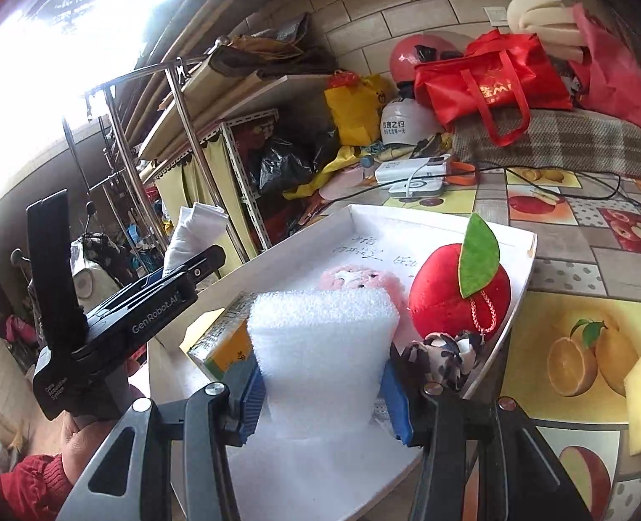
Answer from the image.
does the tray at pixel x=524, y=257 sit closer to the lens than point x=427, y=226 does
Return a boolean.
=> true
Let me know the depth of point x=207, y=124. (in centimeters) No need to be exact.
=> The camera is 85cm from point x=207, y=124.
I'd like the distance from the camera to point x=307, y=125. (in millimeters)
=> I'd estimate 1070mm.
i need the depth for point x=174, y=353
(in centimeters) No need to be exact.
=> Its depth is about 24cm.
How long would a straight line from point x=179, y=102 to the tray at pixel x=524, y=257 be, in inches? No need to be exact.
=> Around 36in, point to point.
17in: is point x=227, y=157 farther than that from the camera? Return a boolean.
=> true
